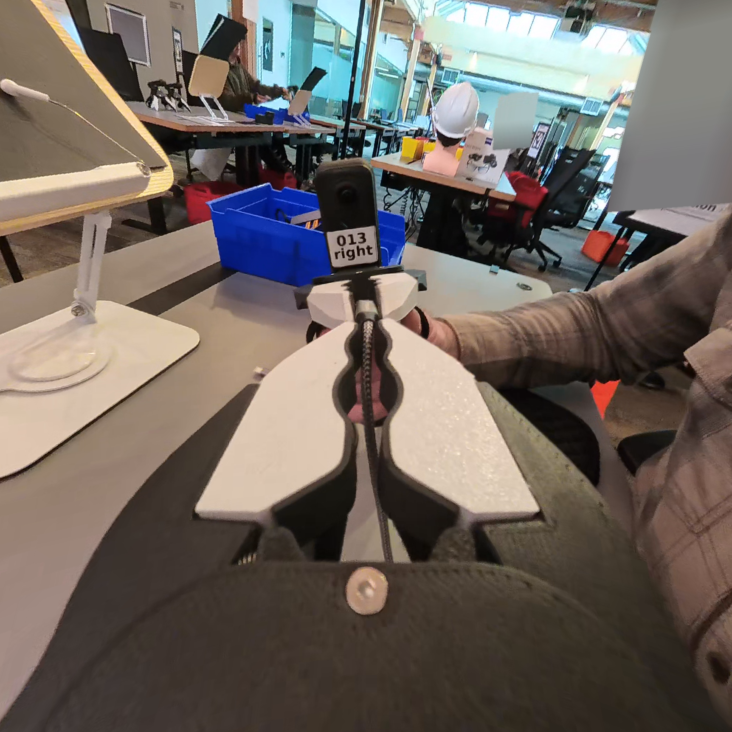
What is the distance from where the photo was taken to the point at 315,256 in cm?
51.4

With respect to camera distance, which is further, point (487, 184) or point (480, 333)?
point (487, 184)

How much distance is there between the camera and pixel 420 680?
0.043 metres

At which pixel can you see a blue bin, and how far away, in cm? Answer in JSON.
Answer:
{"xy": [270, 250], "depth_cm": 52.6}

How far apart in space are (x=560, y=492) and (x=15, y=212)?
0.336 meters

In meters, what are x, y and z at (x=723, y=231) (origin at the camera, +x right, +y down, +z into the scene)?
(0.311, -0.118, 0.290)

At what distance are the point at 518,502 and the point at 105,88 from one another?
0.492m

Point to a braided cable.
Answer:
[367, 371]

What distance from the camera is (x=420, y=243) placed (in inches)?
77.29

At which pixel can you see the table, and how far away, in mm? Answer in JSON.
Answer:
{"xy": [28, 541], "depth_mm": 226}

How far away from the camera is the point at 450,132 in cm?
158.5

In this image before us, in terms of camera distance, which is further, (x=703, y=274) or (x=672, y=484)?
(x=703, y=274)

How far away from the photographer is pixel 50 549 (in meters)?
0.225

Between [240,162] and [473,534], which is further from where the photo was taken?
[240,162]

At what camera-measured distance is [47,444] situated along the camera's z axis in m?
0.274

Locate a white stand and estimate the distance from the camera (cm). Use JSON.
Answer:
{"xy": [85, 342], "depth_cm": 35.7}

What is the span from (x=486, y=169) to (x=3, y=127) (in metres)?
2.067

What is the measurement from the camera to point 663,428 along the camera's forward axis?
5.536 ft

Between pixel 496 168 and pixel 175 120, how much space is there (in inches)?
72.19

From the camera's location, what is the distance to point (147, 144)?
13.64 inches

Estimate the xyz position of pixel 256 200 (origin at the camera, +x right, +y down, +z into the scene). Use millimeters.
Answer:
(-205, -313, 632)
